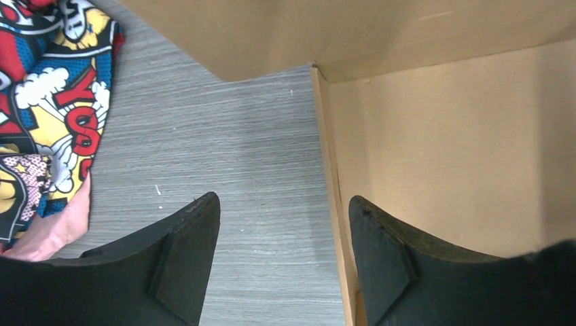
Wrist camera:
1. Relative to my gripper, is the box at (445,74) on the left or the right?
Right.
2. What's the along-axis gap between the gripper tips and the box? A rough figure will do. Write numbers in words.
One hundred fifteen millimetres.
